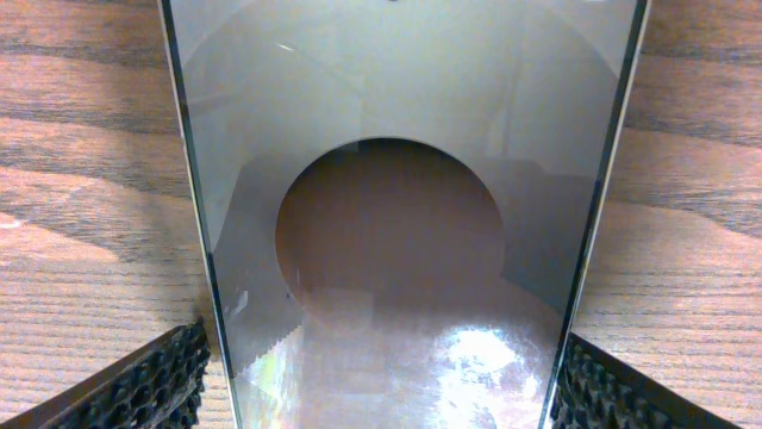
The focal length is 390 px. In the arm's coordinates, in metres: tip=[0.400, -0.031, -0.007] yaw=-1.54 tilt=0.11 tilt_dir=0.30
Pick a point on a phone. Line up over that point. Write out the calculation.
Phone: at (393, 142)
Spot straight below the gripper: (379, 352)
Error right in the picture: about 0.002 m
Error up in the picture: about 0.052 m
Picture right, in the arm's axes = (cos(yaw), sin(yaw)) = (cos(-1.54), sin(-1.54)) = (0.031, -1.000)
Picture up, in the arm's axes = (-sin(yaw), cos(yaw)) = (1.000, 0.031)
Move = error right * picture right + error up * picture up = 0.002 * (0.031, -1.000) + 0.052 * (1.000, 0.031) = (0.052, 0.000) m
New position = tip + move = (0.400, -0.031) + (0.052, 0.000) = (0.452, -0.031) m
Distance to move = sqrt(0.052^2 + 0.000^2) = 0.052 m
Lined up before moving (within 0.02 m)? 0.052 >= 0.02, so no
